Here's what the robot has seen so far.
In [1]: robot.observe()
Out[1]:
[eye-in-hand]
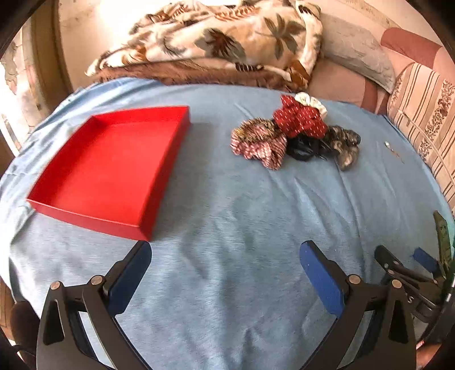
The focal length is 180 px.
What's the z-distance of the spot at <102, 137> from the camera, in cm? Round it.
26 cm.
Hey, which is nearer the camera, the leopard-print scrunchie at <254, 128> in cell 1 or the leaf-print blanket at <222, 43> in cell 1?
The leopard-print scrunchie.
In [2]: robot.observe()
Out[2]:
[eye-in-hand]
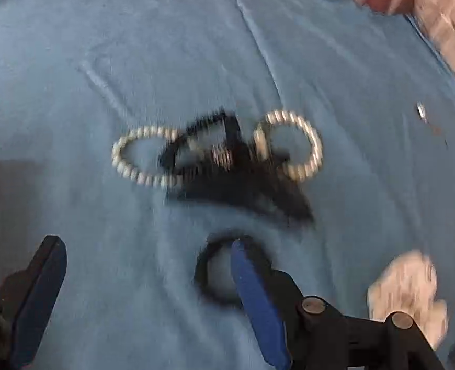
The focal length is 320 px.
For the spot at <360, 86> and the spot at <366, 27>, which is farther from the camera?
The spot at <366, 27>.
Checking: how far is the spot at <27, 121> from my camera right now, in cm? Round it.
21 cm.
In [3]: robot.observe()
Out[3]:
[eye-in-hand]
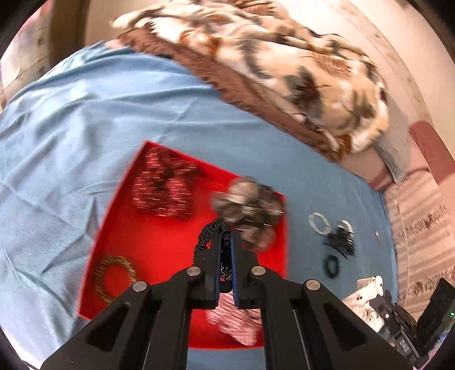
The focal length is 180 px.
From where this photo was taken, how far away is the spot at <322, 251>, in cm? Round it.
31 cm.
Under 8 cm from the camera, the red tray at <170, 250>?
No.
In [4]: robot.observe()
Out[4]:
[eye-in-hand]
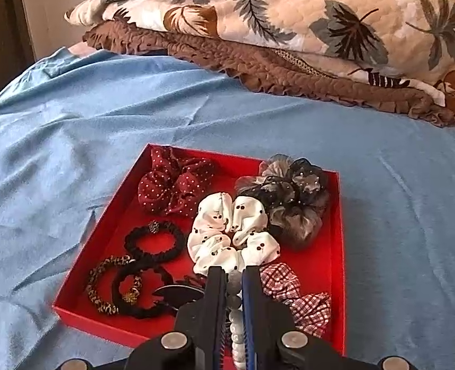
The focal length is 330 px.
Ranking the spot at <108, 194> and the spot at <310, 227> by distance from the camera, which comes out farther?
The spot at <108, 194>.
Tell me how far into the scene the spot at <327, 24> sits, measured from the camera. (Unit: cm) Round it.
48 cm.
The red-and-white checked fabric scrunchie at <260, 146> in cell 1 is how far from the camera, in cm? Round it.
22 cm.
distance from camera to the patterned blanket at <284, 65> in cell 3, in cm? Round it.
32 cm.
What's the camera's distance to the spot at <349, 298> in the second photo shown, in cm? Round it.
24 cm.
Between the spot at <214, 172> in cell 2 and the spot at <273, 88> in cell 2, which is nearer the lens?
The spot at <214, 172> in cell 2.
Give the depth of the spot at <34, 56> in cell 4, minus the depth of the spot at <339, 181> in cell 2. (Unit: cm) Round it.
71 cm.
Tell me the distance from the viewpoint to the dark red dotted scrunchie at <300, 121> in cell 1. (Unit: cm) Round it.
21 cm.
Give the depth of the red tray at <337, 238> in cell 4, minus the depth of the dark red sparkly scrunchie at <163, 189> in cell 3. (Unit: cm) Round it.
10 cm.
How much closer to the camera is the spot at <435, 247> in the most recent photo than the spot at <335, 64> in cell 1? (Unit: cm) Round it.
6 cm.
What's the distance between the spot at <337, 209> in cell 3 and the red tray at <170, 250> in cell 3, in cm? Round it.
41 cm.
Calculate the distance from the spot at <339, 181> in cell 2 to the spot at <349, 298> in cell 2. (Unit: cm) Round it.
10 cm.
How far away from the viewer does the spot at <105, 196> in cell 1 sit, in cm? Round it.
18 cm.
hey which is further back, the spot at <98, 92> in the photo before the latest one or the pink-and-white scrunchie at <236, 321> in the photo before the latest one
The spot at <98, 92> in the photo before the latest one.
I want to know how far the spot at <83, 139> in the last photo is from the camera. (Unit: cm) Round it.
45 cm.
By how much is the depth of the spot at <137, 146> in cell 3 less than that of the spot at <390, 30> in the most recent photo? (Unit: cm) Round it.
22 cm.
